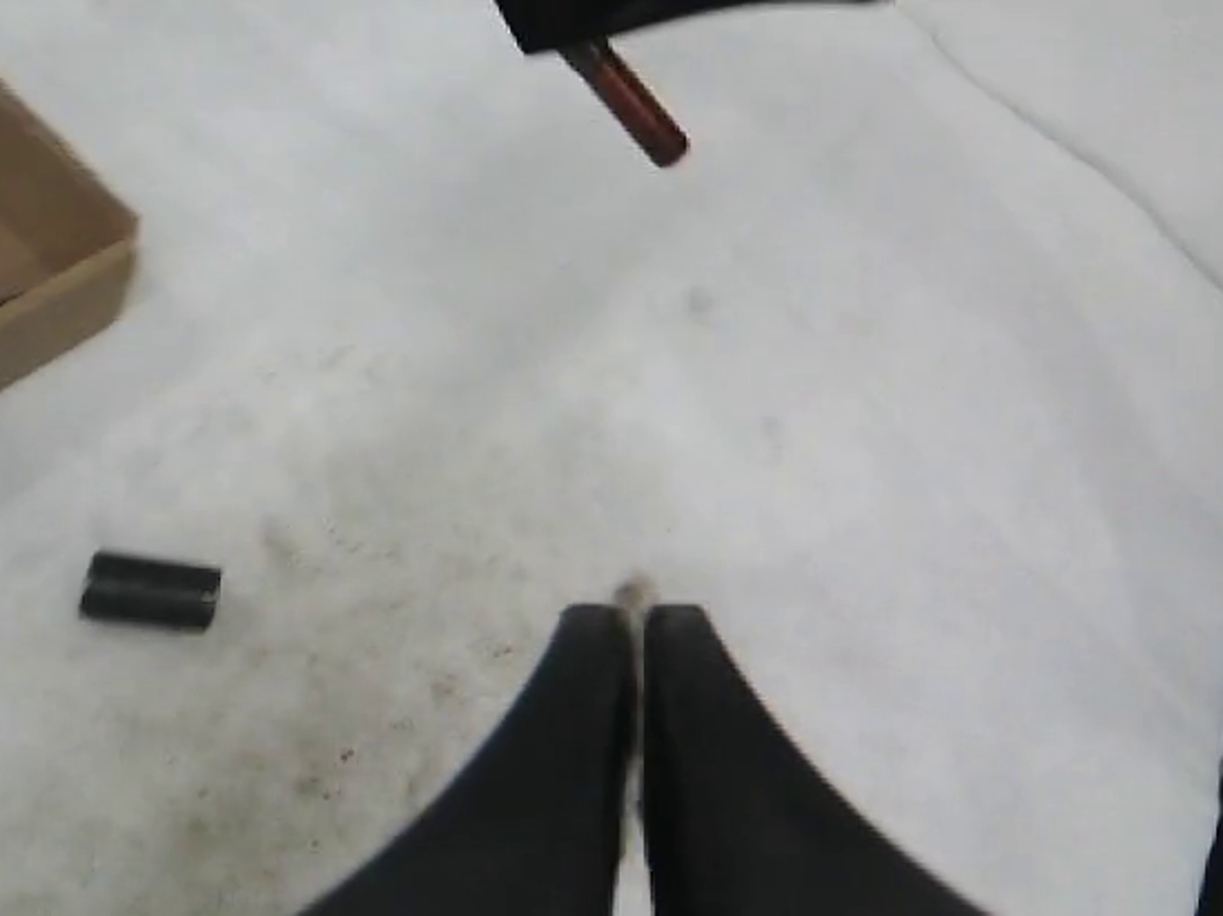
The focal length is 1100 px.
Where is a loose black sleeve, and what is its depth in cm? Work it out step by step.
Location: (152, 593)
Edge pixels: (146, 624), (154, 560)
Apparent span = √((154 − 146)² + (624 − 560)²) = 64 px
Actual span ≈ 1.8 cm
Depth = focal length × actual span / apparent span = 1100 × 1.8 / 64 = 30.9 cm
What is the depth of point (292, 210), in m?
0.409
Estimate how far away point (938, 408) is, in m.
0.505
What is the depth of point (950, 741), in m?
0.404
